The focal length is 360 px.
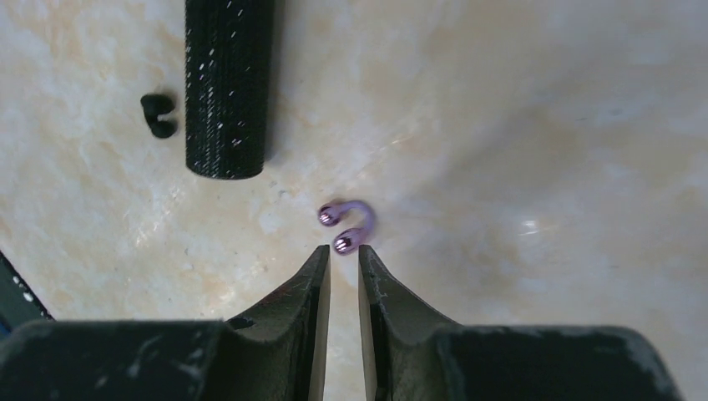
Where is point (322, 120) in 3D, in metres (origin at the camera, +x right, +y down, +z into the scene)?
(-0.016, -0.042, 0.186)

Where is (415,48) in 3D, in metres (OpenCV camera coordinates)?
(0.028, -0.070, 0.163)

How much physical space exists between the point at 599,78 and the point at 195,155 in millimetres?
179

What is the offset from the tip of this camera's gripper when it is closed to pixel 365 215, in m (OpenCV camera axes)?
(0.010, -0.014, 0.042)

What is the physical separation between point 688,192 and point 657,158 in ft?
0.059

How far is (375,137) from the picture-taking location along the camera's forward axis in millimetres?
179

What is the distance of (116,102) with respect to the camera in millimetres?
231

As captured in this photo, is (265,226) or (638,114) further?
(265,226)

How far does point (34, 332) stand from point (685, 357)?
8.65 inches

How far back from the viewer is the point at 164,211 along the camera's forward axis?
0.786ft

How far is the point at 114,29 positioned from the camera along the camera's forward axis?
0.714ft

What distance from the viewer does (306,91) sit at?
18.6cm

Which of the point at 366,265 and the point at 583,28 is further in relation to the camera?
the point at 583,28

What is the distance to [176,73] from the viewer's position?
0.689 feet

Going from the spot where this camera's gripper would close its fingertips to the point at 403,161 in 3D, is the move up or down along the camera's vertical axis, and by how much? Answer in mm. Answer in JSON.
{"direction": "up", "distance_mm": 41}

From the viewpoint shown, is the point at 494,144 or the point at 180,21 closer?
the point at 494,144

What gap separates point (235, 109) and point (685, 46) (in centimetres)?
18.1

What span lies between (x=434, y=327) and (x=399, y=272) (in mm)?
124

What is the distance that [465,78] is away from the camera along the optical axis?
159 mm

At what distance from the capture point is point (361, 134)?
0.595 feet

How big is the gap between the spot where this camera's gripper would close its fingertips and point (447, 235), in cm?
5.8

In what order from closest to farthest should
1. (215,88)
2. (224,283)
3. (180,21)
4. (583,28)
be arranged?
(583,28) < (215,88) < (180,21) < (224,283)

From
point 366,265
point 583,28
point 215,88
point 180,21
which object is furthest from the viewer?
point 180,21

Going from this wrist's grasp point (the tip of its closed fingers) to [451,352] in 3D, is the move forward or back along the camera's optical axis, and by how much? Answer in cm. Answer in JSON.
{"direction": "back", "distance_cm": 11.6}

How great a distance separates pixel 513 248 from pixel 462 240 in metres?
0.023

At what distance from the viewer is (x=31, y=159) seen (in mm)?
274

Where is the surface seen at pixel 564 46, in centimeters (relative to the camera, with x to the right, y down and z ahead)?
(8.5, -6.3, 14.4)
